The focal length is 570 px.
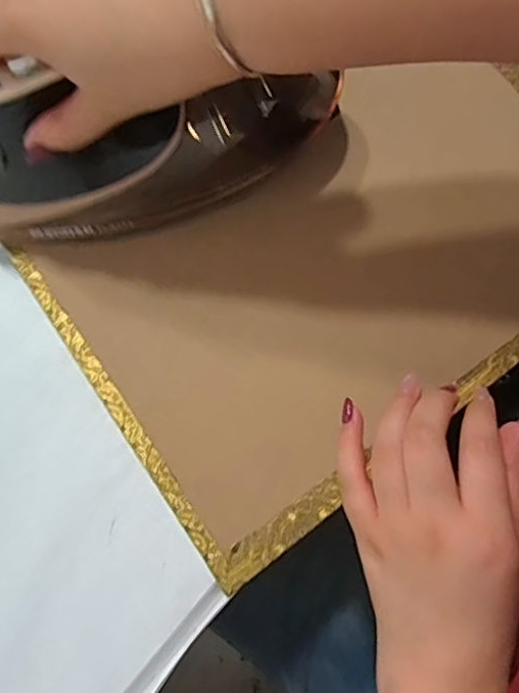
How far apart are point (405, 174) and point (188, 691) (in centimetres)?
99.8

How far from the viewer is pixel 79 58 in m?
0.255

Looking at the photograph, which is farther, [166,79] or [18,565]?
[18,565]

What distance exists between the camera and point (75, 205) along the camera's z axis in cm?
36.0

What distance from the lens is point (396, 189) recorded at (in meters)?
0.394

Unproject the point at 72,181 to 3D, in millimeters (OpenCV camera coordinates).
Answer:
(-110, -100, 350)

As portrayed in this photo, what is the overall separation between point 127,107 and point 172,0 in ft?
0.189

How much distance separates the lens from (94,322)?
1.268 ft

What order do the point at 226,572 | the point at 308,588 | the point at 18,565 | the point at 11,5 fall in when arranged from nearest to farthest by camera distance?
1. the point at 11,5
2. the point at 226,572
3. the point at 18,565
4. the point at 308,588

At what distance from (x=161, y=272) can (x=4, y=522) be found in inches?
7.36

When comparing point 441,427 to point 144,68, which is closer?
point 144,68

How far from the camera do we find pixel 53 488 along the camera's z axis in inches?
15.63

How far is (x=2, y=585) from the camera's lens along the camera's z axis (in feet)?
1.262

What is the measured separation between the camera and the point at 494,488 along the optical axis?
0.274m

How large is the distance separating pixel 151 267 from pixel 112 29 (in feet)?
0.570

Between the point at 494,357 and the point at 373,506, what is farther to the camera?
the point at 494,357

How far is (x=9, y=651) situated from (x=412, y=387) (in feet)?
0.948

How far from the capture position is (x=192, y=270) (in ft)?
1.284

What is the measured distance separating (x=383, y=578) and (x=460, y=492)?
6.5 cm

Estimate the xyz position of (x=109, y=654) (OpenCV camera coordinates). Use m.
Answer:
(-0.086, 0.181, 0.368)

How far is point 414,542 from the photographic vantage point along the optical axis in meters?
0.284

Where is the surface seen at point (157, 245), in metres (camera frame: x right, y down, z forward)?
(-0.068, -0.071, 0.400)

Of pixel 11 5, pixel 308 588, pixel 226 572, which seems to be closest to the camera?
pixel 11 5
